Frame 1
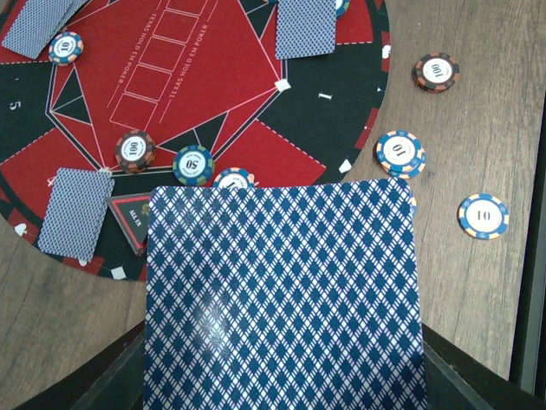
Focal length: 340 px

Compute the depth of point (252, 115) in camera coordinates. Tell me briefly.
13.6 inches.
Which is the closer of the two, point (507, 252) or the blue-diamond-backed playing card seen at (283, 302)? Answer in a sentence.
It looks like the blue-diamond-backed playing card seen at (283, 302) is nearer.
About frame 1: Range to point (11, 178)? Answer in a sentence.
That's 14.7 inches.
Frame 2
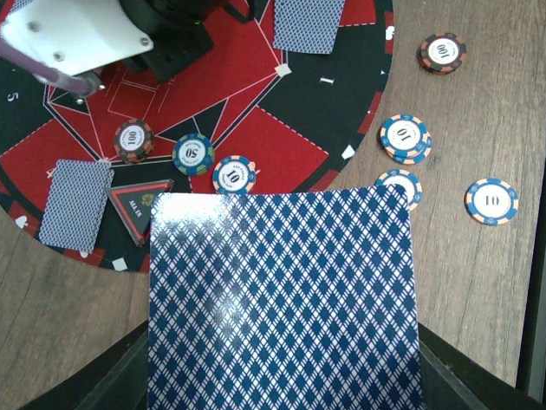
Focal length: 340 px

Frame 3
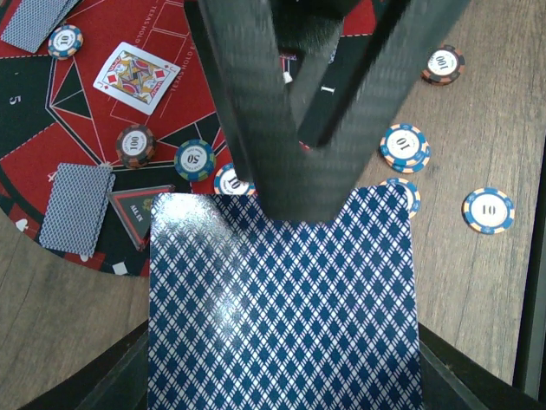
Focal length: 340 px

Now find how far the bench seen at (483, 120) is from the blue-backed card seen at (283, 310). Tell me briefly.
About 12.3 inches.
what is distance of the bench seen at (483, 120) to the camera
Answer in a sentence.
That's 11.9 inches.
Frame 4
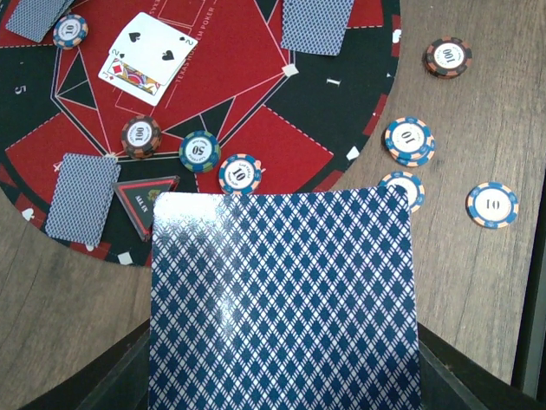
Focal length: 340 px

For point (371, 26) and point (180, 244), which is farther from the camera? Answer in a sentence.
Point (371, 26) is the more distant one.
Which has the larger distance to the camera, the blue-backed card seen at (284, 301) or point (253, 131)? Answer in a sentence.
Point (253, 131) is the more distant one.
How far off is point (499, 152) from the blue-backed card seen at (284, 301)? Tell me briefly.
About 11.9 inches, straight-line.
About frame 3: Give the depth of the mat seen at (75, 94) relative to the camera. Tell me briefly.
Roughly 15.0 inches from the viewpoint.
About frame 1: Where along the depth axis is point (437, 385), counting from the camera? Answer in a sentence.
Its depth is about 2.4 inches.
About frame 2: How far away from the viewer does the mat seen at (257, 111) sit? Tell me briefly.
Depth: 13.1 inches.
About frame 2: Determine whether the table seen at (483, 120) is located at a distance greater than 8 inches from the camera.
yes
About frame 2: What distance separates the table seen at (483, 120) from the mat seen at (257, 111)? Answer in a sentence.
It comes to 8.1 inches.
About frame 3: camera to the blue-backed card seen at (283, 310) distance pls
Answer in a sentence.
The blue-backed card seen at (283, 310) sits about 2.9 inches away.
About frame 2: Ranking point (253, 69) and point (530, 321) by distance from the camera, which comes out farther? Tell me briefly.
Farther: point (253, 69)
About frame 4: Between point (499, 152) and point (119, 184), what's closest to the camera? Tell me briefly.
Point (499, 152), I think.
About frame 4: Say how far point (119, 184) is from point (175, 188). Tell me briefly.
Roughly 2.3 inches.
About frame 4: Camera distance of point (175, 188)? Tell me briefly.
13.2 inches from the camera.
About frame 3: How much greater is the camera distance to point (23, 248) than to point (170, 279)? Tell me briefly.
10.8 inches farther.
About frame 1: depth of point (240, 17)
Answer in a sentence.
It's 14.8 inches away.
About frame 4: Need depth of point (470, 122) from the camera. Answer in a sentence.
It's about 11.9 inches away.
